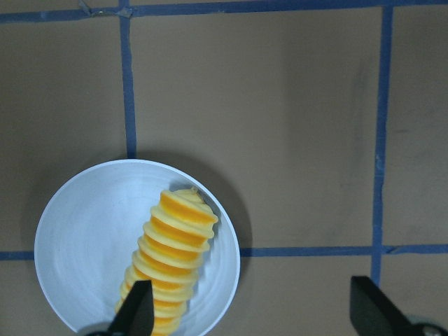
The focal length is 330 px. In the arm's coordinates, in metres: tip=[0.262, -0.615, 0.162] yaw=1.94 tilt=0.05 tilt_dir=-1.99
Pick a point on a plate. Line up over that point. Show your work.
Plate: at (92, 220)
Going straight down, the gripper lands at: (243, 211)
Gap right in the picture ≈ -0.155 m
Gap up in the picture ≈ -0.007 m
Picture right, in the arm's axes = (cos(yaw), sin(yaw)) = (cos(1.94), sin(1.94)) = (-0.361, 0.933)
Picture up, in the arm's axes = (-sin(yaw), cos(yaw)) = (-0.933, -0.361)
Move = gap right × picture right + gap up × picture up = -0.155 × (-0.361, 0.933) + (-0.007) × (-0.933, -0.361) = (0.062, -0.142) m
New position = tip + move = (0.262, -0.615) + (0.062, -0.142) = (0.324, -0.757) m
Length of the move = √(0.062² + (-0.142)²) = 0.155 m
Lined up before the move (within 0.02 m)? 0.155 ≥ 0.02, so no
